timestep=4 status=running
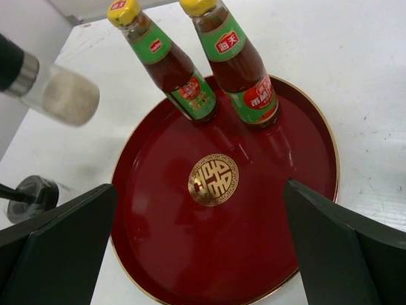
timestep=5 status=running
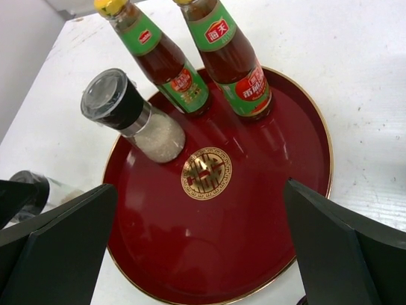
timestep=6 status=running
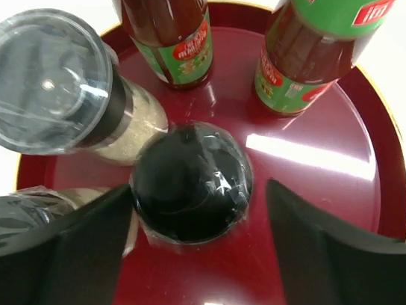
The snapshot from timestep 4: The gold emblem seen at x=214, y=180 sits 0.37 m from the camera.
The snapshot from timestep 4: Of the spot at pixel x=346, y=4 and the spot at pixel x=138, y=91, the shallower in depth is the spot at pixel x=346, y=4.
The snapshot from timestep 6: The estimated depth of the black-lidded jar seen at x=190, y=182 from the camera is 0.13 m.
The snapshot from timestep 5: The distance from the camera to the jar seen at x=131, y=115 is 0.32 m.
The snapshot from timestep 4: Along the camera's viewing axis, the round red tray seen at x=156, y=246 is 0.37 m out.
